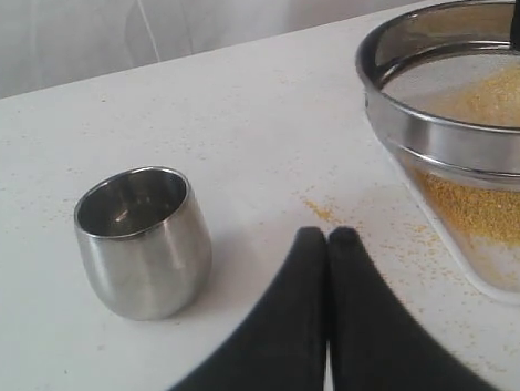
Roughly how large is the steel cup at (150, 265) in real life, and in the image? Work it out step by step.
Physical span: about 9.5 cm
Edges: (120, 173), (168, 317)
Span in the image = sqrt((168 - 120)^2 + (317 - 173)^2) = 152 px
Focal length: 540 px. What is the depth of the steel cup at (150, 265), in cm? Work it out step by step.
Distance from the camera = focal length * physical span / span in the image = 540 * 9.5 / 152 = 33.8 cm
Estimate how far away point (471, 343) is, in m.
0.309
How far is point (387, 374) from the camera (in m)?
0.066
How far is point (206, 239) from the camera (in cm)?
35.0
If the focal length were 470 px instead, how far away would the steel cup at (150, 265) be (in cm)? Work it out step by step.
Distance from the camera = focal length * physical span / span in the image = 470 * 9.5 / 152 = 29.4 cm
